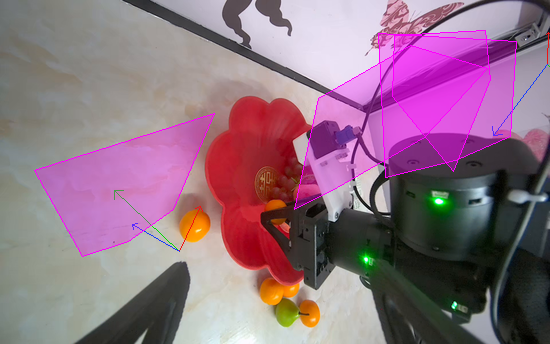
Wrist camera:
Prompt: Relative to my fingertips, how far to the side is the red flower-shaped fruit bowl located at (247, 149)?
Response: Maybe 44 mm left.

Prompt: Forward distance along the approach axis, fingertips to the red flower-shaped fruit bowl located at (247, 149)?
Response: That'd be 220 mm.

